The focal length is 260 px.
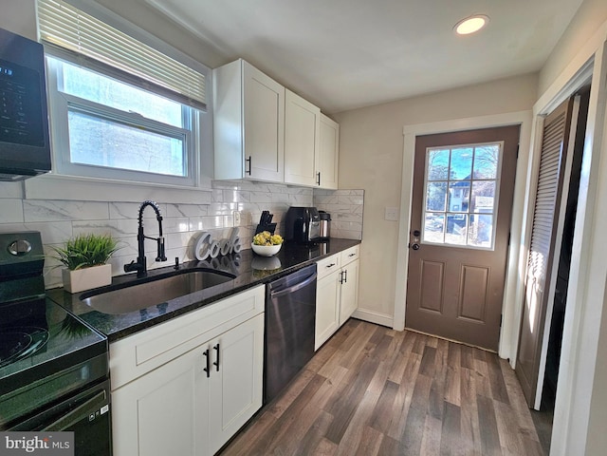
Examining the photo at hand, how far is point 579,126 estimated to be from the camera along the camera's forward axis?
4.67 feet

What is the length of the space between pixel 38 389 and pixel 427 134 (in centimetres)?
287

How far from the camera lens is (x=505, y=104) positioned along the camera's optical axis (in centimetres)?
211

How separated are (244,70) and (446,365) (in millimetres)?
2682

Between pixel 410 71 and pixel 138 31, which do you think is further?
pixel 410 71

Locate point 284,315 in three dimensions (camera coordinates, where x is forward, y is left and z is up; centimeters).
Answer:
(163, 12, -55)

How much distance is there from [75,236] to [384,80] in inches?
93.7

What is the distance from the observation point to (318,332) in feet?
6.88

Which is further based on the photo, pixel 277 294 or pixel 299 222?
pixel 299 222

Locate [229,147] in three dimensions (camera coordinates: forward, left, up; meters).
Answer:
(1.76, 0.50, 0.54)

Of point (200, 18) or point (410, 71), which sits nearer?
point (200, 18)

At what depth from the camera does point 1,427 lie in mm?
596

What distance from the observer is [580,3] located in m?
1.31

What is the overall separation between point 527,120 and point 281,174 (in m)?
1.98

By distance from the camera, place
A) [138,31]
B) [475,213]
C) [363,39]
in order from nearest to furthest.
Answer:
[138,31], [363,39], [475,213]

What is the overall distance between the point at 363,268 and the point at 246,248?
53.4 inches

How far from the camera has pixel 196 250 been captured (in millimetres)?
1757

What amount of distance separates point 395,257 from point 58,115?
8.75 ft

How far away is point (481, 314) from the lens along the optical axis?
2348 mm

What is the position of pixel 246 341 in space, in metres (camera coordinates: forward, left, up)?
(1.37, 0.30, -0.60)

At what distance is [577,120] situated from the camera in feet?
4.67

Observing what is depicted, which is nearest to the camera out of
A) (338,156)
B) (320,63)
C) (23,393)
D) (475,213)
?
(23,393)

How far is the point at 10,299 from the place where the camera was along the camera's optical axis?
0.97m
